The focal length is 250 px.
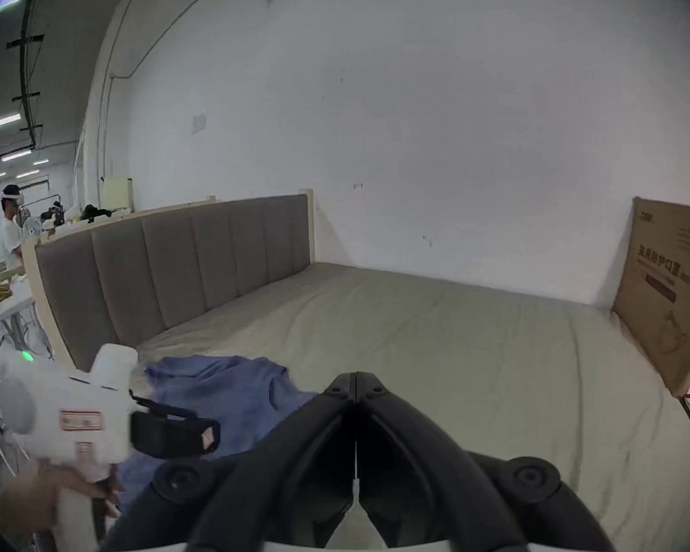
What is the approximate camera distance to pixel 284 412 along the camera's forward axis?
0.40 meters

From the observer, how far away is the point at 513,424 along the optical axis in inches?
12.83

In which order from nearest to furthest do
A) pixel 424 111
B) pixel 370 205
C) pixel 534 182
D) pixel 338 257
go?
pixel 534 182 < pixel 424 111 < pixel 370 205 < pixel 338 257

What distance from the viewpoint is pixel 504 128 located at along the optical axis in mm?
712

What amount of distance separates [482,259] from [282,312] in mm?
793

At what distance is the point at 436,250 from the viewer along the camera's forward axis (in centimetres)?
100.8

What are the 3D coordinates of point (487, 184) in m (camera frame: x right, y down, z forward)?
(0.548, -0.352, 0.821)

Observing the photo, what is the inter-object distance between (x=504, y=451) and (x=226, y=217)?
0.97 metres

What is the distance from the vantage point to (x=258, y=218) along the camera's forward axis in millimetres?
928

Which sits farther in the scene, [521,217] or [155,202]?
[155,202]

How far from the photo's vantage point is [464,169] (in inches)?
33.35

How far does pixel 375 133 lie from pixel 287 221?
55.1 centimetres

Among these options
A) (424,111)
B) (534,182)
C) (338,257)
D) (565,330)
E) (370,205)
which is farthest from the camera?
(338,257)

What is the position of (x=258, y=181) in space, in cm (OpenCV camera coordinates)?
(-52.2, -56.4, 137.5)

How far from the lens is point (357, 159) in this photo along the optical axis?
3.446 feet

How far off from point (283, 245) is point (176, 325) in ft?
1.87

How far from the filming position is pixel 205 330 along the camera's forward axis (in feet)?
2.14

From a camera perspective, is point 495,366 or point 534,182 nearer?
point 495,366

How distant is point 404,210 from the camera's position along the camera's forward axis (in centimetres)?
102.4

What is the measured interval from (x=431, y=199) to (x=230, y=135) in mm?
1355

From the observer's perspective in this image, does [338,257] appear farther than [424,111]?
Yes

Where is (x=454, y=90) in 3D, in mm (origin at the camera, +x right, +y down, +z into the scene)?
(427, -736, 750)

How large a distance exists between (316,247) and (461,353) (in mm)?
946
